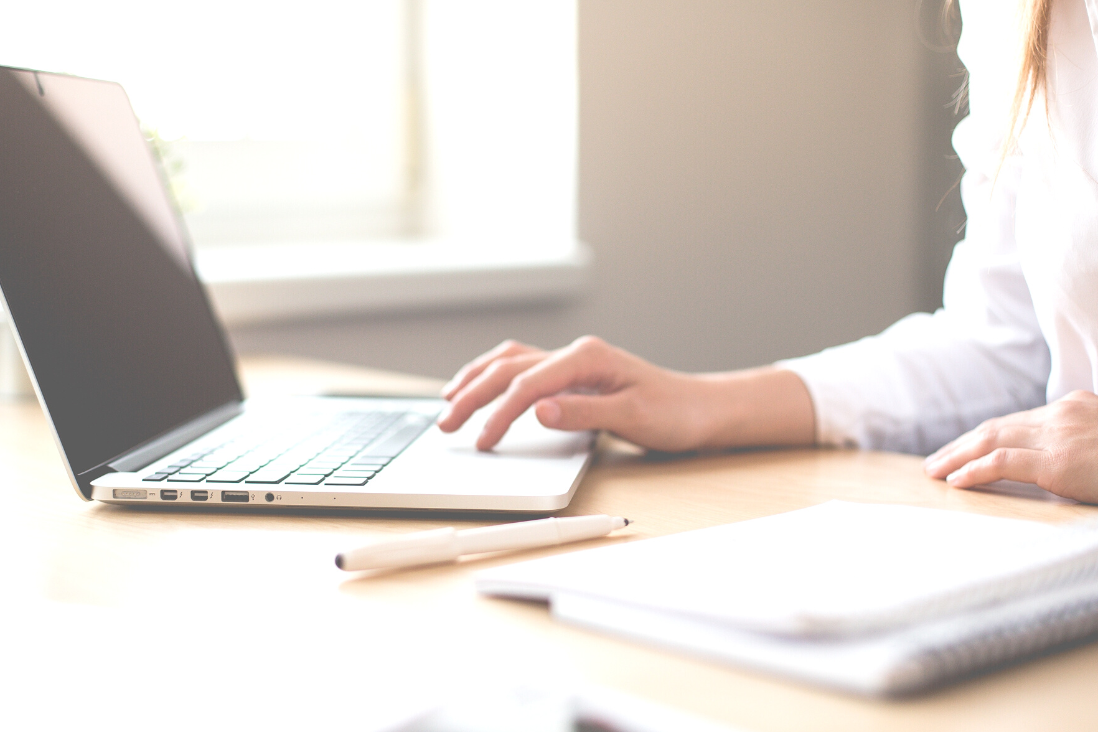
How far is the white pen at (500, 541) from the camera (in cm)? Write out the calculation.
Edge pixels: (335, 562), (623, 517)
Actual span parallel to the image plane ≈ 13.9 cm
Span in the image = sqrt((623 - 335)^2 + (562 - 517)^2) = 291 px
Focal length ≈ 1100 px
Depth = focal length * actual span / span in the image = 1100 * 13.9 / 291 = 52.5 cm
